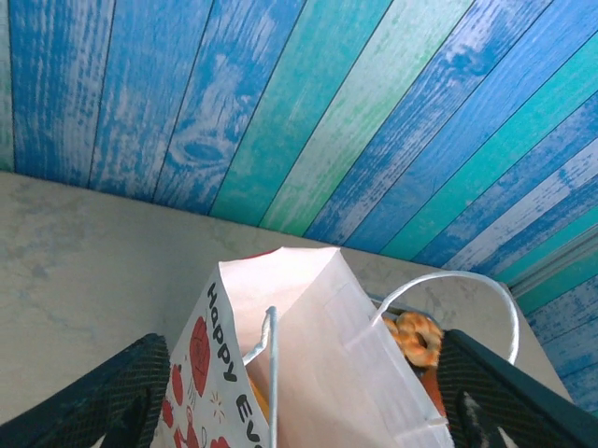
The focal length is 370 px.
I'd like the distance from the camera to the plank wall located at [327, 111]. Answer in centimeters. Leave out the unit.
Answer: 53.2
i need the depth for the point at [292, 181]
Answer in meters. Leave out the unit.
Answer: 0.621
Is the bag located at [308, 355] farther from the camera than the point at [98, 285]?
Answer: Nope
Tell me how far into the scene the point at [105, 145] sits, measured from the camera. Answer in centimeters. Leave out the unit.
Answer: 51.6
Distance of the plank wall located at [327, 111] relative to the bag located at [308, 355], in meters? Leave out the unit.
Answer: 0.342
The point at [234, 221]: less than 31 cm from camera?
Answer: Nope
